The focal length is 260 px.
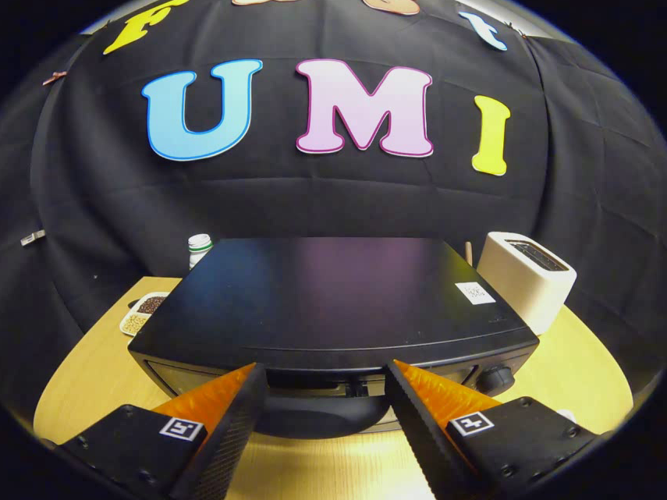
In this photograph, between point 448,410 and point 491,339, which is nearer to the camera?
point 448,410

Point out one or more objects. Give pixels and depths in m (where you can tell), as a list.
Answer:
- glossy black box-shaped toaster oven (331,301): 0.196 m
- round pale wooden table (589,379)

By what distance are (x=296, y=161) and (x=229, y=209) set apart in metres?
0.225

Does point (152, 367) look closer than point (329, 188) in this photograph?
Yes

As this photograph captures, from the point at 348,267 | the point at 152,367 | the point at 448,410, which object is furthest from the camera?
the point at 348,267

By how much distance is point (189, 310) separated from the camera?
0.175 meters

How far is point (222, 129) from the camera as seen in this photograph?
533 mm

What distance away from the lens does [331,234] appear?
0.693 meters

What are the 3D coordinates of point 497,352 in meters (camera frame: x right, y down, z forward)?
(0.113, 0.078, 0.135)

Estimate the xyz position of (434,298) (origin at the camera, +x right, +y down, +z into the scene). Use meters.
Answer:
(0.085, 0.046, 0.199)

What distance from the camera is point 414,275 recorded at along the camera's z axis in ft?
0.767

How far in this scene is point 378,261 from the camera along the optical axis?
0.854ft

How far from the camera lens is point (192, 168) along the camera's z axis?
0.562 m

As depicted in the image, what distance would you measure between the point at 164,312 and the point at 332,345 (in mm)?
138

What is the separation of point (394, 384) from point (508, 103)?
969 mm

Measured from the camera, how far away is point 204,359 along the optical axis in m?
0.131

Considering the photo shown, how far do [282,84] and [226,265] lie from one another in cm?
55.6

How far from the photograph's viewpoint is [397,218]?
27.38 inches
